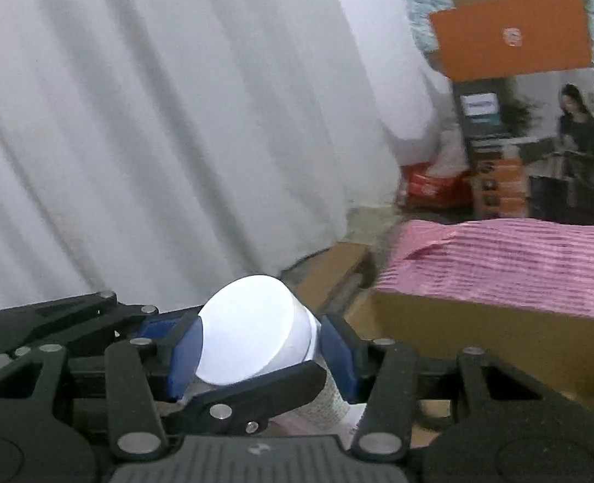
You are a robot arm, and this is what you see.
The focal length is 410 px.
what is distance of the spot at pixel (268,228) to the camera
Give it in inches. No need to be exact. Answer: 58 inches from the camera.
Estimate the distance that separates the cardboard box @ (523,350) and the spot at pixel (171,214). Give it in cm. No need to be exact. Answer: Around 109 centimeters, point to point.
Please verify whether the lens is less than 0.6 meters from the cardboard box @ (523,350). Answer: yes
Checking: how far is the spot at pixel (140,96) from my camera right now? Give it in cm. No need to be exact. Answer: Around 110 centimeters.
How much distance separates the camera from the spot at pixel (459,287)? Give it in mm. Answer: I'd say 529 millimeters.
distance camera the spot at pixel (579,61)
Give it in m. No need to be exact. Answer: The camera is 0.80 meters from the spot at pixel (579,61).
